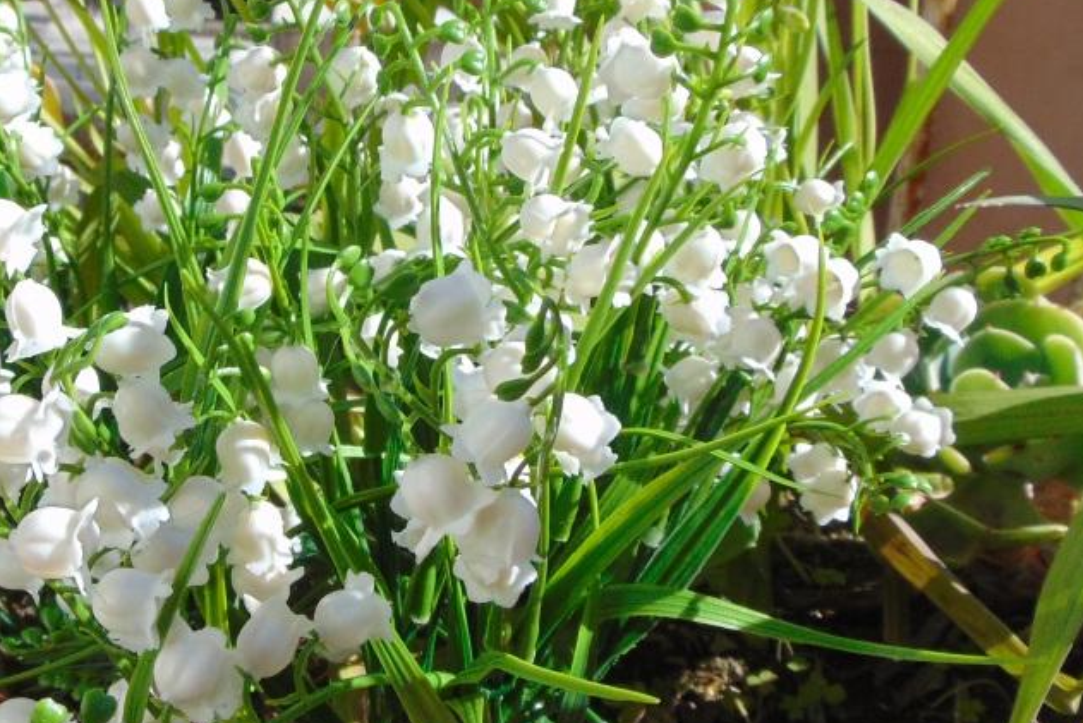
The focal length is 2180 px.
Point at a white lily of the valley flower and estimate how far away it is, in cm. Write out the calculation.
Pixel: (500, 550)
Opposite edges: (483, 603), (519, 492)
Size in the image = sqrt((519 - 483)^2 + (603 - 492)^2) = 117 px
True size ≈ 3.0 cm
Depth = focal length * true size / size in the image = 2180 * 3.0 / 117 = 55.9 cm
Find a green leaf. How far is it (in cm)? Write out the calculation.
Pixel: (762, 625)
Opposite edges: (601, 595), (1006, 667)
Size in the image = sqrt((1006 - 601)^2 + (667 - 595)^2) = 411 px
True size ≈ 12.3 cm
Depth = focal length * true size / size in the image = 2180 * 12.3 / 411 = 65.2 cm
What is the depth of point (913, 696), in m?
0.774
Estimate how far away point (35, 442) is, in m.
0.563
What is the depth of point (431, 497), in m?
0.559
